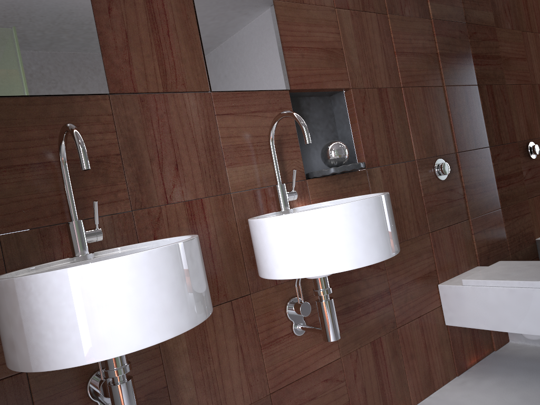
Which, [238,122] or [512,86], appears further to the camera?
[512,86]

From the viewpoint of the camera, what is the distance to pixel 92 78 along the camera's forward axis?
4.02 feet

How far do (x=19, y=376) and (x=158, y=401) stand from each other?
0.35 meters

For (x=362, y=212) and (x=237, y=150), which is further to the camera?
(x=237, y=150)

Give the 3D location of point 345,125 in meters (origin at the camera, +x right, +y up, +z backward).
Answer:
(0.30, 0.31, -1.87)

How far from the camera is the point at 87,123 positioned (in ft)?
3.96

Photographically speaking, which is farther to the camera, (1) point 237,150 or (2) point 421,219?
(2) point 421,219

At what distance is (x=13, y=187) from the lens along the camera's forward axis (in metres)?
1.09

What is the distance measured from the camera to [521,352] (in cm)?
214

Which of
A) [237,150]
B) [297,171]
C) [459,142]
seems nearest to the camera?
[237,150]

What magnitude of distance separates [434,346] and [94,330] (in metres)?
1.57

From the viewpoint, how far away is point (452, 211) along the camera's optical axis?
212cm

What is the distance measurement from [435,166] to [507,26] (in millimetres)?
788

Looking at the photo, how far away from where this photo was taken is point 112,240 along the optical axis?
121cm

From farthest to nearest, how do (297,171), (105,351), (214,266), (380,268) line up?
(380,268) > (297,171) > (214,266) > (105,351)

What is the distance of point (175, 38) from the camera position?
1385 millimetres

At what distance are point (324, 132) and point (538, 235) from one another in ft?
4.01

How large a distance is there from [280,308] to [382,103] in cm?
95

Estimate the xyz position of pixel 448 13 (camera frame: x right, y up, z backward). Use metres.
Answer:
(0.87, 0.92, -2.27)

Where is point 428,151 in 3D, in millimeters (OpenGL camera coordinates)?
(702, 225, -2065)

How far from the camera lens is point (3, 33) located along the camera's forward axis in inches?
43.7

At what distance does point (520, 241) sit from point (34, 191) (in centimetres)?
218

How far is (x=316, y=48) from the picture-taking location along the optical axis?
1.73 metres
